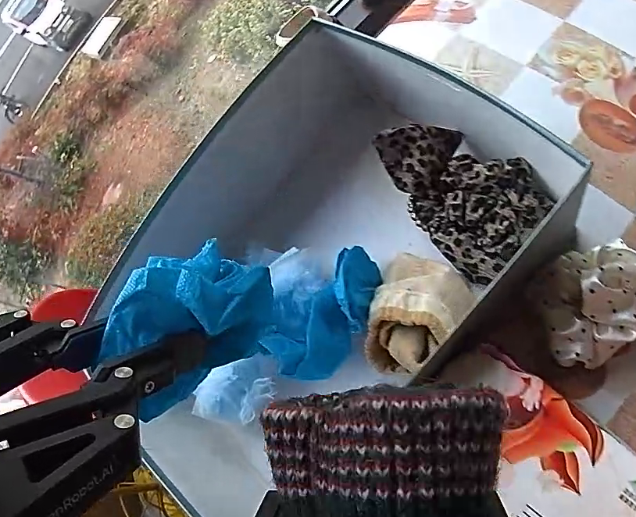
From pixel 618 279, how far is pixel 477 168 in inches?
4.13

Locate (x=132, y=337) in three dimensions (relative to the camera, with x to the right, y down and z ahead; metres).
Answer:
(-0.078, 0.029, 0.190)

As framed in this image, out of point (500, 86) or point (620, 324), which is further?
point (500, 86)

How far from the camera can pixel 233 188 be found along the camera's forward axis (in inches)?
14.03

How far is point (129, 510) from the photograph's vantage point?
3.057ft

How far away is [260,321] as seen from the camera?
20.2 centimetres

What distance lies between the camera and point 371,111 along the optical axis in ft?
1.24

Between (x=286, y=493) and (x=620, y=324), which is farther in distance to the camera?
(x=620, y=324)

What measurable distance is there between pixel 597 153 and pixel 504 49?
4.65 inches

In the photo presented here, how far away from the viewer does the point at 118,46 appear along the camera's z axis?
8.236ft

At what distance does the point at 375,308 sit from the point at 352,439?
18.8cm

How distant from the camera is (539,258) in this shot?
0.808ft

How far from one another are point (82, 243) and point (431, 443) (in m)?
2.51

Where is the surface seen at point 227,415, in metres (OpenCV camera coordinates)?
(-0.066, 0.108, 0.323)

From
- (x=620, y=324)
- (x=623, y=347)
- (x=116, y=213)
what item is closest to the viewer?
(x=620, y=324)

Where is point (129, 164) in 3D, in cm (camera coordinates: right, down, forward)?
(-91.0, -49.3, 219.8)

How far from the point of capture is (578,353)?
0.791ft

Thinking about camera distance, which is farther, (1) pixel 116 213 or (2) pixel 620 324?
(1) pixel 116 213

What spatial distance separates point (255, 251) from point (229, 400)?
0.362 ft

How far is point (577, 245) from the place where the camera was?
288 millimetres

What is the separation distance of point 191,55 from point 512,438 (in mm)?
2343

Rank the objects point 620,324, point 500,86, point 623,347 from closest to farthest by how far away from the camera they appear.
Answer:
1. point 620,324
2. point 623,347
3. point 500,86

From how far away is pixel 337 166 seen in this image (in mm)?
376
